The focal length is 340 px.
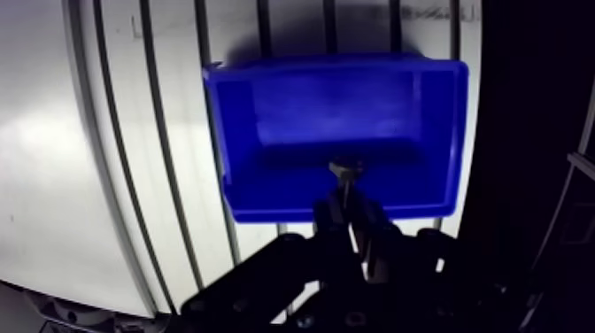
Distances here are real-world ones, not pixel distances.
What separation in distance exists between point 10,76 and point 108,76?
0.442 feet

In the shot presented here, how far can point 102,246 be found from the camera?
1.131ft

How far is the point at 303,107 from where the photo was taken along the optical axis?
0.871 ft

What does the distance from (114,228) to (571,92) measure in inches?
64.29

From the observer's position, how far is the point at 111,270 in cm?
35.8

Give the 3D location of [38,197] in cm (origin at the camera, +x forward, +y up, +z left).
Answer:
(33.0, -3.4, 29.6)

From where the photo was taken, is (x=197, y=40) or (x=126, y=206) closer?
(x=197, y=40)

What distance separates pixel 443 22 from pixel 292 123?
5.79 inches

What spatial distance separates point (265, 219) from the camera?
22.9 cm

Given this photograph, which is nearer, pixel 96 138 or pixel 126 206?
pixel 96 138

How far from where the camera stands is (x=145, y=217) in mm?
331

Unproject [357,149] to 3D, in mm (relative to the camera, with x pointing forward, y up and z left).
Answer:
(276, 17, -60)

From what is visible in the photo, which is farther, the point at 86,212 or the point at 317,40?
the point at 86,212

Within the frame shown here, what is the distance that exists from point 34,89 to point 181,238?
0.734 ft

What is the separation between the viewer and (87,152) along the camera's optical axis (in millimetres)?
296

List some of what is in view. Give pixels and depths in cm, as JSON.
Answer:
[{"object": "blue bin", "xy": [265, 115], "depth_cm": 27.1}]

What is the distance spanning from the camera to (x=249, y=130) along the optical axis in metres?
0.27

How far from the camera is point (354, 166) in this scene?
166 millimetres
